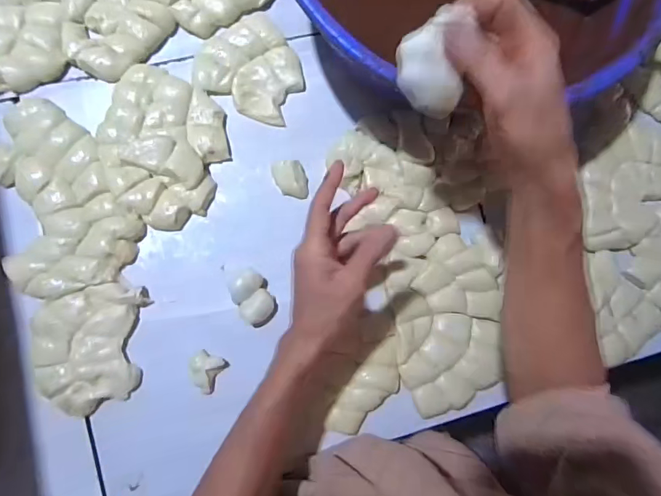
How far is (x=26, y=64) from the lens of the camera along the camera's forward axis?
1.543ft

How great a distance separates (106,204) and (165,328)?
0.152 metres

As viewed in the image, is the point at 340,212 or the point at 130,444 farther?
the point at 130,444

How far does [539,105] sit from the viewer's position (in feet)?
0.914

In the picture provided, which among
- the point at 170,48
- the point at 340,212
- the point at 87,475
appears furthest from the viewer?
the point at 170,48

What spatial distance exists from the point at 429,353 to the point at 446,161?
0.231m

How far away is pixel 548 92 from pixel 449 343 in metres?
0.302

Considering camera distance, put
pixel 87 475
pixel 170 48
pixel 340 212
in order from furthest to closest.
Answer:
1. pixel 170 48
2. pixel 87 475
3. pixel 340 212

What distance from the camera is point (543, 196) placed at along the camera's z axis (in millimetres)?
304

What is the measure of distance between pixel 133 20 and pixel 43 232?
26.2 centimetres

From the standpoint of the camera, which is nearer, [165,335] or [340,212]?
[340,212]

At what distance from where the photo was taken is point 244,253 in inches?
19.68

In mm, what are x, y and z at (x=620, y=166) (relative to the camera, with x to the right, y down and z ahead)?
(372, -105, 540)

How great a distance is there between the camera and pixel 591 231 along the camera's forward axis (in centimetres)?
52.7

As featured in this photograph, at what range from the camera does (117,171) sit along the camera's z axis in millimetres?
462

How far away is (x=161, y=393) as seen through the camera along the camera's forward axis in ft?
1.570

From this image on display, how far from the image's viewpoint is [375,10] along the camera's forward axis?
2.270 ft

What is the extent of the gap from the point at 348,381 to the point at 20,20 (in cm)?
54.7

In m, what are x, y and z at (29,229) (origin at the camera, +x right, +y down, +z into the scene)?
(-0.328, -0.020, 0.458)

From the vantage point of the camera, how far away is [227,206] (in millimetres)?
498

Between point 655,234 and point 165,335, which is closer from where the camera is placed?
point 165,335

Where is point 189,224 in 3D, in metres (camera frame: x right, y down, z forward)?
(-0.164, -0.027, 0.488)

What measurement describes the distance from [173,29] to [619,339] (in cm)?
66.0
